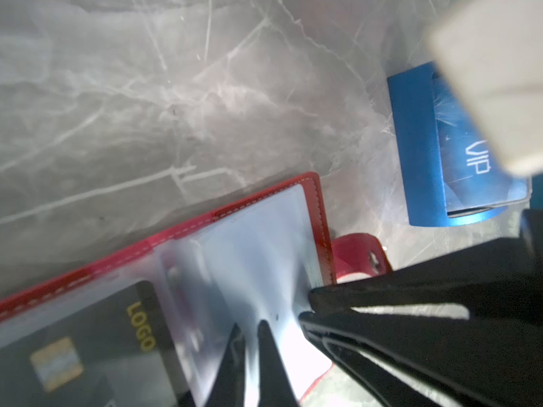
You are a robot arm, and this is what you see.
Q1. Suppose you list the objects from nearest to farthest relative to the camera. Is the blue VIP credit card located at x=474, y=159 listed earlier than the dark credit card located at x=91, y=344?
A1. No

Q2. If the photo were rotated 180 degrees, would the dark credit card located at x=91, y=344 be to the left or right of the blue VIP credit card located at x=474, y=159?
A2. Right

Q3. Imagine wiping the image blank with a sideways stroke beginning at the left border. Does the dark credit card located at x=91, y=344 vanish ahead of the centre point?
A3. Yes

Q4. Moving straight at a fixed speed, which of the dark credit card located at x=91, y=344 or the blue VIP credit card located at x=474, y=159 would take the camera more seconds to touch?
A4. The blue VIP credit card

